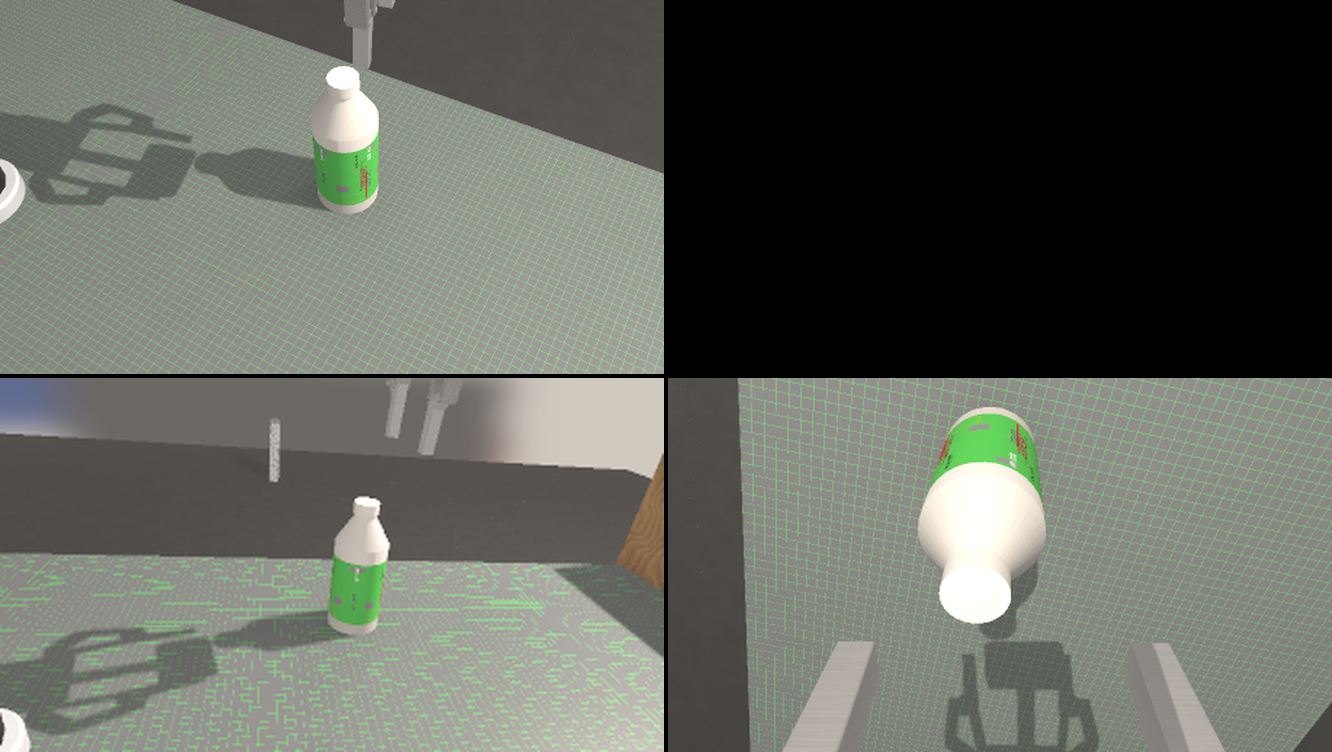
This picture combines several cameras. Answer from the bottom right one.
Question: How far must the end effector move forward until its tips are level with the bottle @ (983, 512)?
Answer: approximately 0.10 m

